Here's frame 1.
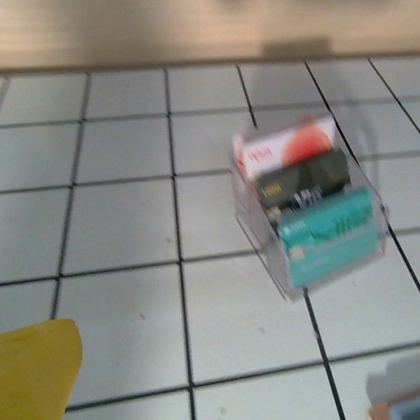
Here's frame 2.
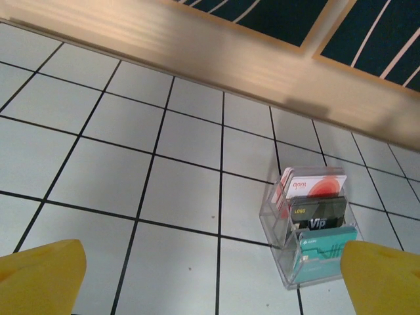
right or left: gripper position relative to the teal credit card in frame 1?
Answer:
Left
